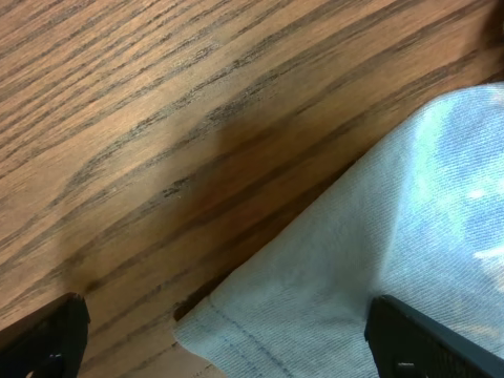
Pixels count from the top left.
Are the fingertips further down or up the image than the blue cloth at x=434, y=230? The fingertips are further down in the image.
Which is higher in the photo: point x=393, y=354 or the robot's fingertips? The robot's fingertips are higher in the photo.
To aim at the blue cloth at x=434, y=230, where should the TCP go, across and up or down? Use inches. The alignment correction needed for the blue cloth in the gripper's frame is 2.3 in right and 0.8 in up.
